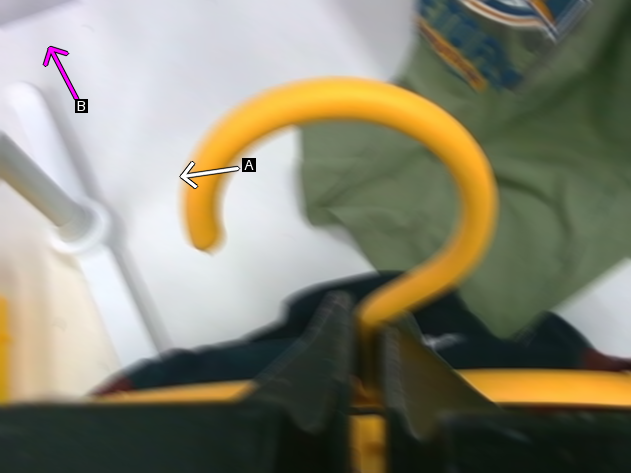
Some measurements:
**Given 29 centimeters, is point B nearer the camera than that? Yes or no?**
no

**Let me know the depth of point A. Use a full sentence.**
From the look of it, point A is 52.9 centimeters from the camera.

